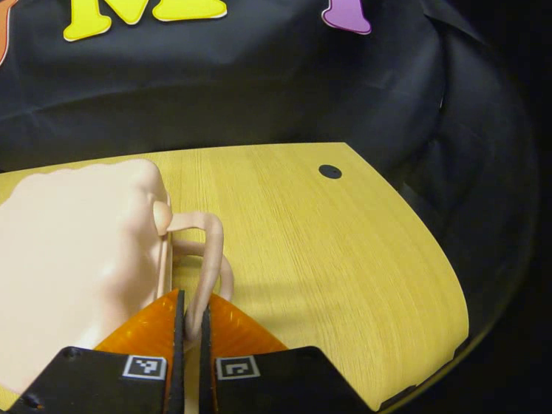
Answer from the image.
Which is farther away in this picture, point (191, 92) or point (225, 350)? Point (191, 92) is deeper.
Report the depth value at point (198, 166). Depth: 0.476m.
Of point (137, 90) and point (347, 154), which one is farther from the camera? Point (347, 154), I'd say.
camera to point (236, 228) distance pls 0.361m from the camera.
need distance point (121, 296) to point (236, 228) Roughly 0.263m.
